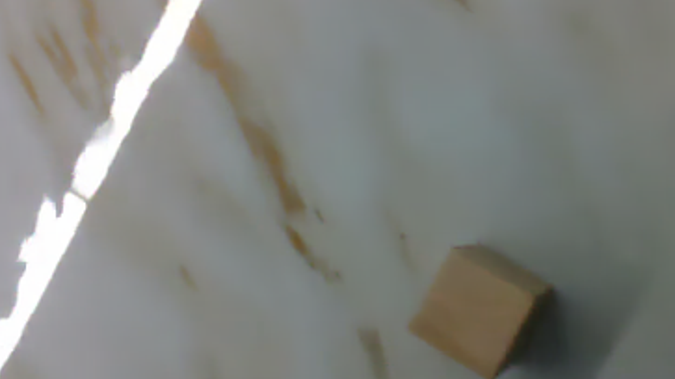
depth to point [168, 2] ... 13.0 inches
the tiny light-tan cube at [480, 309]-point [136, 201] closer to camera ... the tiny light-tan cube at [480, 309]
depth reading for point [571, 188] ... 10.6 inches
spatial distance point [387, 186] to the tiny light-tan cube at [480, 309] ... 2.5 inches
point [648, 300] depth value ... 10.3 inches
farther item, point [93, 192] vs point [387, 186] ... point [93, 192]
camera depth of point [71, 36] ... 13.6 inches
